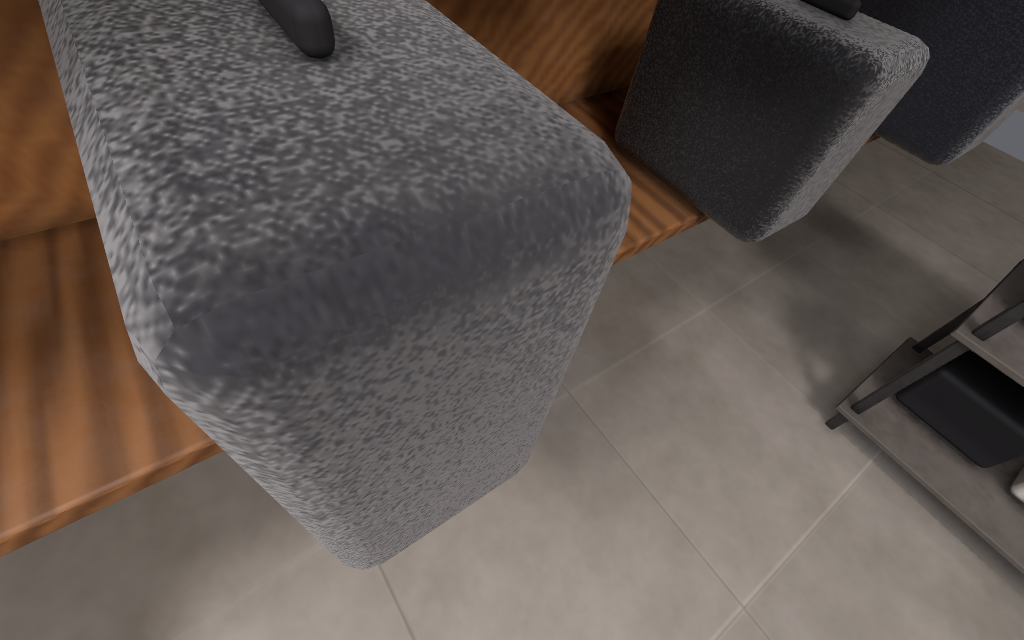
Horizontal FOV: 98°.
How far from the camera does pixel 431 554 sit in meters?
1.106

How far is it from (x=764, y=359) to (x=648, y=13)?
3.908 feet

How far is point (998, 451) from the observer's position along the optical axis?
123.5 centimetres

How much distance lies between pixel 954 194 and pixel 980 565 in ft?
7.172

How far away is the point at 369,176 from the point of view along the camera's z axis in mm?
167

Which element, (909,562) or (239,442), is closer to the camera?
(239,442)

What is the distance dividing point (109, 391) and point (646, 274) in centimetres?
165.4

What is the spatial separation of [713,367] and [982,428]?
0.697m

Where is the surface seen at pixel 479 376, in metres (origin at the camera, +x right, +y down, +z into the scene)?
(-0.017, 0.030, 0.234)

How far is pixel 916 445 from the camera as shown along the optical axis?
1.329m

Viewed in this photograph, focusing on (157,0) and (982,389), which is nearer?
(157,0)

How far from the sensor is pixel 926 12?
0.968 meters

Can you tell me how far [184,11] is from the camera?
22.8 centimetres

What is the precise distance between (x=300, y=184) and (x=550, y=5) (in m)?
0.900

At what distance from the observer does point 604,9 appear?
93.3 cm

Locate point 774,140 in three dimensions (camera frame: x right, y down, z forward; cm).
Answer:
(39.6, -27.1, 67.4)

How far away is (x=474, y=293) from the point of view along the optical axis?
0.580 feet

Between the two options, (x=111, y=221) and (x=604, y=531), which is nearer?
(x=111, y=221)

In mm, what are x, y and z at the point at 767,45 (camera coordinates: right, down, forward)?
(361, -388, 632)

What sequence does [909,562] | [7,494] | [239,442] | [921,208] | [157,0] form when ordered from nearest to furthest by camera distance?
[239,442] → [157,0] → [7,494] → [909,562] → [921,208]

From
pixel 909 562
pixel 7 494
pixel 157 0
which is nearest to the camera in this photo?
pixel 157 0

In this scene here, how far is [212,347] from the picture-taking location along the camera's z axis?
0.133m
